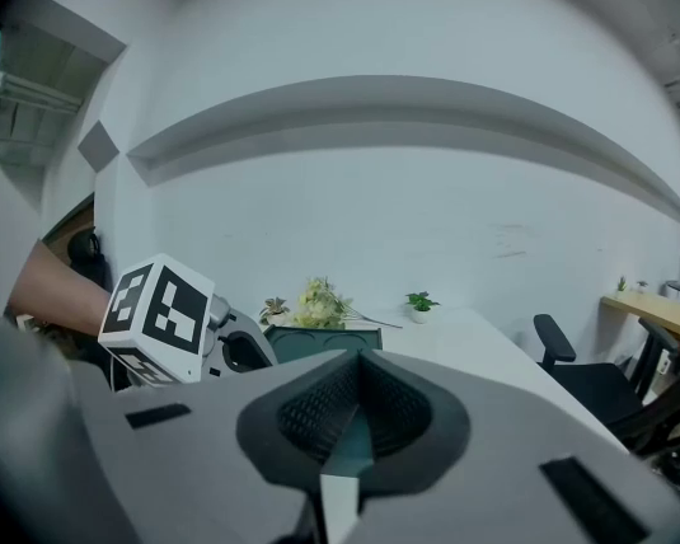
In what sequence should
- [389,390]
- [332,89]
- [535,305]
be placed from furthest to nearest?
1. [535,305]
2. [332,89]
3. [389,390]

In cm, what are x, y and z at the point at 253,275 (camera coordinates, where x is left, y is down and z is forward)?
(33.0, 1.4, 71.3)

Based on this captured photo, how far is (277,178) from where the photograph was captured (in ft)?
2.06

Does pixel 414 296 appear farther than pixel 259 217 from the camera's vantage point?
No

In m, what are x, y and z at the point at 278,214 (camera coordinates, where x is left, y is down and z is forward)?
(0.217, -0.200, 0.650)

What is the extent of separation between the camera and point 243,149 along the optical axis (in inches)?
24.73

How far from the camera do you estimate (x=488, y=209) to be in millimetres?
520

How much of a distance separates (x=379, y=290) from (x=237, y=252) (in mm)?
554

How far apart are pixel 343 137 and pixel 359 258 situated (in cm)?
41.5

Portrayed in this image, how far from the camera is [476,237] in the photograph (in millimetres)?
547

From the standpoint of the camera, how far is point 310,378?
0.265ft

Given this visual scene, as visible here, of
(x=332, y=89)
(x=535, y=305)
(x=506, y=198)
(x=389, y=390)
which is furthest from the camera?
(x=535, y=305)

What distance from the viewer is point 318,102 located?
504 millimetres

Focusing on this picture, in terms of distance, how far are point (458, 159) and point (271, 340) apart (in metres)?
0.75

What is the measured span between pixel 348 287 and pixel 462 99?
738mm

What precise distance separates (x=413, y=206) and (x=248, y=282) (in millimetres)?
663

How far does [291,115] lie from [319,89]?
6.96 inches

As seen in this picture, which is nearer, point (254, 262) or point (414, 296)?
point (414, 296)

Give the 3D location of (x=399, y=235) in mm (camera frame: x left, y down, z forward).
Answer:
(-193, -117, 593)

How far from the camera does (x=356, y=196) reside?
59.3cm

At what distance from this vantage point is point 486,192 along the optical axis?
510 mm

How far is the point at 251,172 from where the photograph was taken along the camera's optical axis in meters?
0.64

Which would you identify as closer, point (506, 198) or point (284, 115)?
point (506, 198)
